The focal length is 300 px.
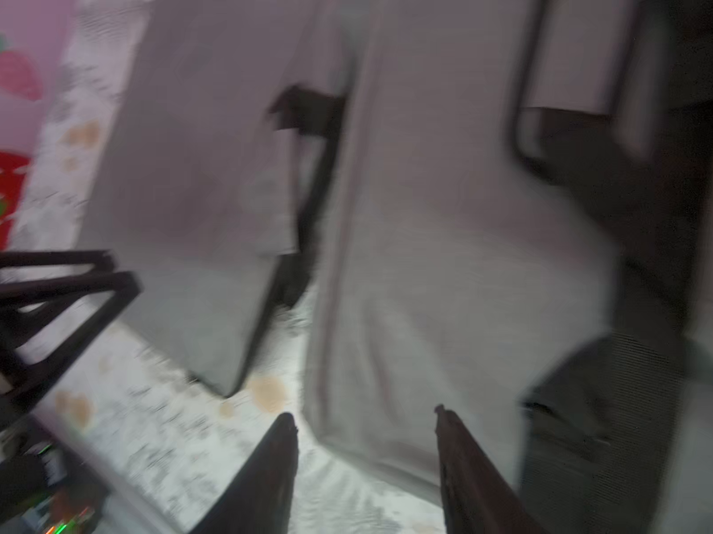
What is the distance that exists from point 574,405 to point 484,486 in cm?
15.3

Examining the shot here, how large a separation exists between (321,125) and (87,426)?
0.470 m

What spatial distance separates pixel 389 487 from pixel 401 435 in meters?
0.106

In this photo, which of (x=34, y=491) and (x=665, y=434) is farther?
(x=34, y=491)

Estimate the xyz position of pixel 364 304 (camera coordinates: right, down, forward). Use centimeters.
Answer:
(0.6, 2.5, 21.7)

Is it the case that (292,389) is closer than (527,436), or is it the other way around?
(527,436)

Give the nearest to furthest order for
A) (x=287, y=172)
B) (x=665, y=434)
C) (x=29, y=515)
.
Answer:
(x=665, y=434), (x=287, y=172), (x=29, y=515)

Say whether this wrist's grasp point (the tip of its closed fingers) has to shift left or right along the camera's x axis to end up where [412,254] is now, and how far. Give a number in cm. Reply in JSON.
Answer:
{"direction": "right", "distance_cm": 3.6}

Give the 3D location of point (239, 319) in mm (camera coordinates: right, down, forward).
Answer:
(-107, 45, 279)

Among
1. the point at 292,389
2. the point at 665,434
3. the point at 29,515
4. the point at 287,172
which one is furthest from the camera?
the point at 29,515

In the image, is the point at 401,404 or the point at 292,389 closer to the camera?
the point at 401,404

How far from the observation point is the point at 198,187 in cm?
30.8

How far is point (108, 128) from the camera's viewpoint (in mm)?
425

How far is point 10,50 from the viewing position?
45.3cm

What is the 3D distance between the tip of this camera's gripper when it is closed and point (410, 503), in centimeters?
23.3

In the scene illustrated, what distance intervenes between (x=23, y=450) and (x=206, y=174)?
428 millimetres

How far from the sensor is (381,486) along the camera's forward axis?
10.98 inches

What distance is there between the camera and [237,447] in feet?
1.083

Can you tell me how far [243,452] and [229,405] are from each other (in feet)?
0.158

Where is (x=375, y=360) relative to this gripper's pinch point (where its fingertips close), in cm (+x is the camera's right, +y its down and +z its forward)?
(1.1, 1.2, 11.7)

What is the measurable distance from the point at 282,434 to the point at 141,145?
393 mm

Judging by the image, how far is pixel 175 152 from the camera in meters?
0.326

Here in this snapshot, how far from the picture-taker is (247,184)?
277 mm

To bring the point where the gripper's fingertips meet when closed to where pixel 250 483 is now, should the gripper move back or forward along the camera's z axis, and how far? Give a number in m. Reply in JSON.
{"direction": "back", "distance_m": 0.027}

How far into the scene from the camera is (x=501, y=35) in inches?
7.84

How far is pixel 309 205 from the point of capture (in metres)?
0.253

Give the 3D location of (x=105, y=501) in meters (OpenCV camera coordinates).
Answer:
(-0.312, 0.273, 0.384)
